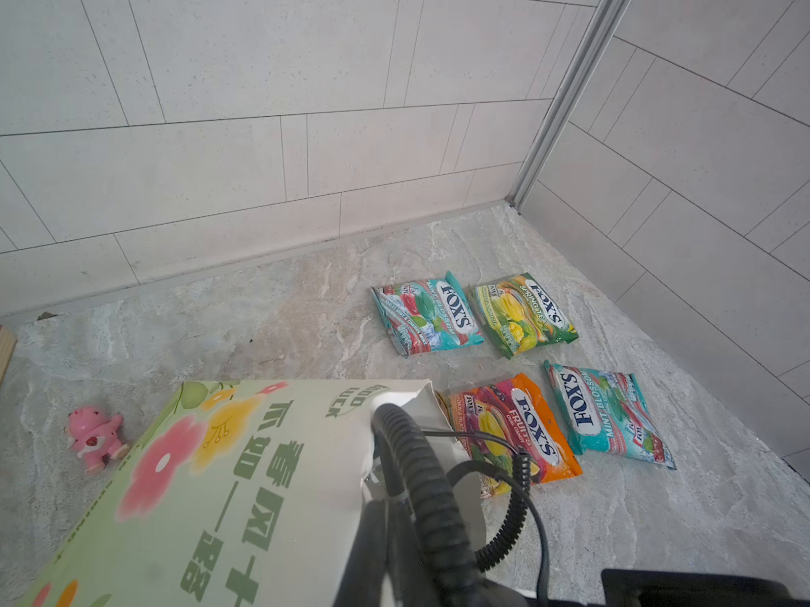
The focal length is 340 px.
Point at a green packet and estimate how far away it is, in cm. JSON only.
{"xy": [518, 312], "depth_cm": 53.5}
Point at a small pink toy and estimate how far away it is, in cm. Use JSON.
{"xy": [93, 431], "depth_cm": 34.6}
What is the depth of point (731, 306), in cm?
55.6
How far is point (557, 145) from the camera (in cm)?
72.5
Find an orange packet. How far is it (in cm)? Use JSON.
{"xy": [505, 409], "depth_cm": 44.0}
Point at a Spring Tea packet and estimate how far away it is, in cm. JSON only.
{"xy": [599, 397], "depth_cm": 47.0}
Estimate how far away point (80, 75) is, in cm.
33.5
